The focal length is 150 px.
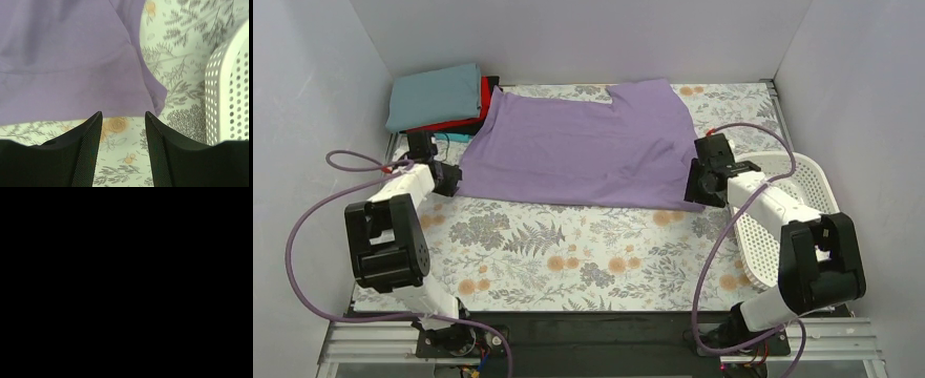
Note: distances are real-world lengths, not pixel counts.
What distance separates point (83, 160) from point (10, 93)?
0.226 m

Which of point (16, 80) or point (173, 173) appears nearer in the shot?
point (173, 173)

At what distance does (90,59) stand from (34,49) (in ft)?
0.278

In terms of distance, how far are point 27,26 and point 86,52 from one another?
0.092m

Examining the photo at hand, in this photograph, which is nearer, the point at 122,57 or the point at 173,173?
the point at 173,173

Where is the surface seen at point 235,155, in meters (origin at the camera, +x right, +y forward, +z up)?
(0.024, 0.033, -0.013)

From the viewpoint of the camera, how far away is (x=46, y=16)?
21.4cm

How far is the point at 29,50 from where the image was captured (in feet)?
0.738

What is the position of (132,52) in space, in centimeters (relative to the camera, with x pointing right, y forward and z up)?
(1.2, 22.0, 6.1)

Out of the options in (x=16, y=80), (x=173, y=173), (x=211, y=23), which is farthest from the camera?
(x=16, y=80)

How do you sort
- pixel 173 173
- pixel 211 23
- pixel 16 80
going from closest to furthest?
pixel 173 173, pixel 211 23, pixel 16 80

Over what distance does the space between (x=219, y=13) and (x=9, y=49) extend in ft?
1.002

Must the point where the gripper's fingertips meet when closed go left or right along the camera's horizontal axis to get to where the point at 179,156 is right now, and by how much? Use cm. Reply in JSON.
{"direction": "right", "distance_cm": 2.2}

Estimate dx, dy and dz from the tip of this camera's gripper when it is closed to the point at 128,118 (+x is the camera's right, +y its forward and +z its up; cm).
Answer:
(0.7, 9.2, -1.7)

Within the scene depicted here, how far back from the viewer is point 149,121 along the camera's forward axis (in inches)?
4.77

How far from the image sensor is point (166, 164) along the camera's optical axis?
7.3 cm

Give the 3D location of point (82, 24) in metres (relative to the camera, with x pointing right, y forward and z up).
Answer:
(-0.060, 0.215, 0.100)

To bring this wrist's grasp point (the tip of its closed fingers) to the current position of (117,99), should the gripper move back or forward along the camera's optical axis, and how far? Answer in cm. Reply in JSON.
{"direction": "forward", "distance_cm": 8.6}

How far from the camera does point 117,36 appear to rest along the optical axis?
217 mm

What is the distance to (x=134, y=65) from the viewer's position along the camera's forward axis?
0.224m

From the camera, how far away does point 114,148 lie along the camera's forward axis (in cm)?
25.3

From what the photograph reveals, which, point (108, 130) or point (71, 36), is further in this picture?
point (108, 130)

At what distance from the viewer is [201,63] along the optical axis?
0.220m

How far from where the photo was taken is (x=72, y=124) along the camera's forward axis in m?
0.247

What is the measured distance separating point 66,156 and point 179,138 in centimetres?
5.8

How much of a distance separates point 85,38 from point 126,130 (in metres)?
0.153

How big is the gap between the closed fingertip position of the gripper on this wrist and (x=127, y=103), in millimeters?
87
